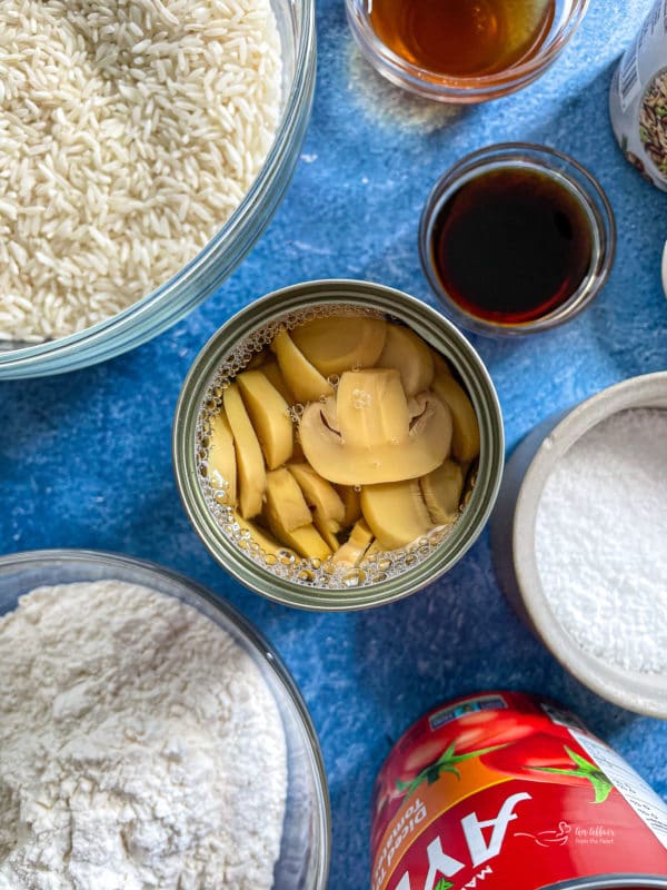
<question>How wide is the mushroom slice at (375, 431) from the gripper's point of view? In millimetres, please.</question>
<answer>approx. 35 millimetres</answer>
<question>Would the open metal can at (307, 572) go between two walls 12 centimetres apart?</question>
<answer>yes</answer>
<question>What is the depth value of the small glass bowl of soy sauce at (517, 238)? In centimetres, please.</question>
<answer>approx. 33.4 centimetres</answer>
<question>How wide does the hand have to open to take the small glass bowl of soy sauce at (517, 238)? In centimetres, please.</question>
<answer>approx. 5.1 centimetres</answer>
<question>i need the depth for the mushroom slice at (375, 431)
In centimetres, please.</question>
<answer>approx. 29.6 centimetres</answer>
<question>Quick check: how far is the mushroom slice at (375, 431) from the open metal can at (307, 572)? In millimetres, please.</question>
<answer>approx. 36 millimetres</answer>
